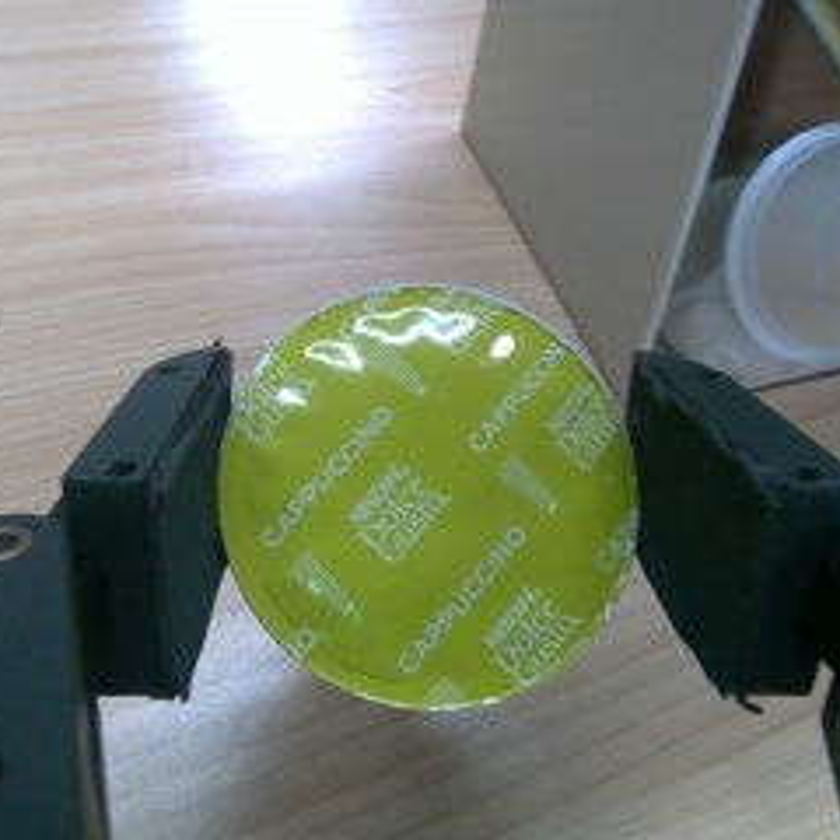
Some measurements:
Width of the lime-green coffee capsule please. Tell me briefly.
Roughly 4.7 centimetres.
